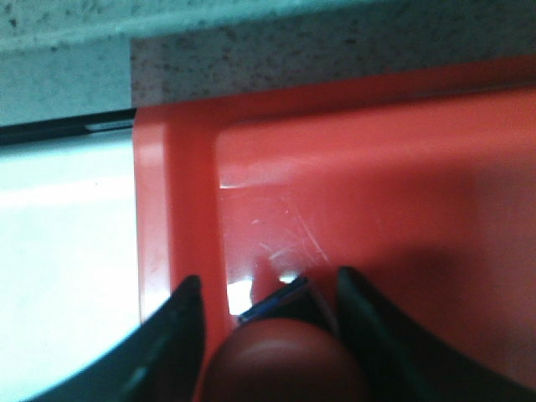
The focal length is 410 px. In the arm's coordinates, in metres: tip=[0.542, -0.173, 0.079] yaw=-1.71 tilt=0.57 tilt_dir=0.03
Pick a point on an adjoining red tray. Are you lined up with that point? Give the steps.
Adjoining red tray: pixel (265, 188)
Where the gripper would land: (276, 304)
Offset right in the picture: about -0.009 m
Offset up in the picture: about 0.044 m
Picture right, in the arm's axes = (cos(yaw), sin(yaw)) = (cos(-1.71), sin(-1.71)) = (-0.139, -0.990)
Picture up, in the arm's axes = (-sin(yaw), cos(yaw)) = (0.990, -0.139)
Move = offset right * picture right + offset up * picture up = -0.009 * (-0.139, -0.990) + 0.044 * (0.990, -0.139) = (0.045, 0.003) m
Target = tip + move = (0.542, -0.173) + (0.045, 0.003) = (0.587, -0.170) m
Distance to move = sqrt(0.045^2 + 0.003^2) = 0.045 m
Lined up (within 0.02 m)? 0.045 >= 0.02, so no
